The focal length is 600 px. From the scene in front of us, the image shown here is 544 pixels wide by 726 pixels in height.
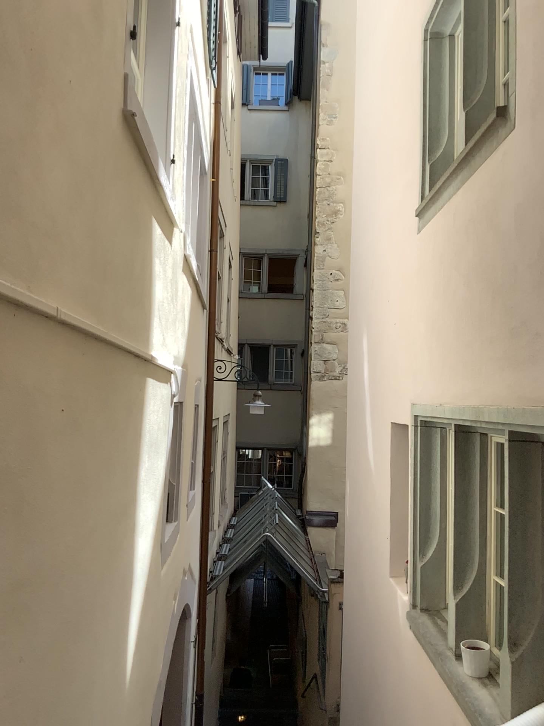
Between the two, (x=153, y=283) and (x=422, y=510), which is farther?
(x=422, y=510)

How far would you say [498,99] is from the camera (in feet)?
8.68

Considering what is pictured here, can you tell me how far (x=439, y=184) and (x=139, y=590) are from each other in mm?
2814

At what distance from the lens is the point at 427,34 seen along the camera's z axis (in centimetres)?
417

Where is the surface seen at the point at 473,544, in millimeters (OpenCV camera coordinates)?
(1032, 947, 3113)

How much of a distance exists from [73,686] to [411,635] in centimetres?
235

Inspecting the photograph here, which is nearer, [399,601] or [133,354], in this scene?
[133,354]

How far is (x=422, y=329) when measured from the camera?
3.88 m

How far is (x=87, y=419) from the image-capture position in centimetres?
209

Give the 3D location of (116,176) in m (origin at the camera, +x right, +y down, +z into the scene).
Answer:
(-0.60, -0.71, 2.31)

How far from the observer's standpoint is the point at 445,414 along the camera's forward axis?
10.7 ft

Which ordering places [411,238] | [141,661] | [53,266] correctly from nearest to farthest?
[53,266] → [141,661] → [411,238]

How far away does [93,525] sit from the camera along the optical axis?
2.20m

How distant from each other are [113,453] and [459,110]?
2626mm

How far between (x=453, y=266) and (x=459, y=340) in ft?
1.39

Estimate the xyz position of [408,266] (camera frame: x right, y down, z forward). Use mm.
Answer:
(962, -672, 4305)

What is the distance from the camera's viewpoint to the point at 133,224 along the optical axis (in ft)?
8.77

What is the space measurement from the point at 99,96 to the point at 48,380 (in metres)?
1.03

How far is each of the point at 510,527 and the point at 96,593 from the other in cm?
168

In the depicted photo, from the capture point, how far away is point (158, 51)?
449 centimetres

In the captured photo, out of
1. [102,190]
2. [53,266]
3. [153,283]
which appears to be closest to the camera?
[53,266]

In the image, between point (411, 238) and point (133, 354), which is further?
point (411, 238)

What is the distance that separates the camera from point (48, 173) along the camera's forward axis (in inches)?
63.1
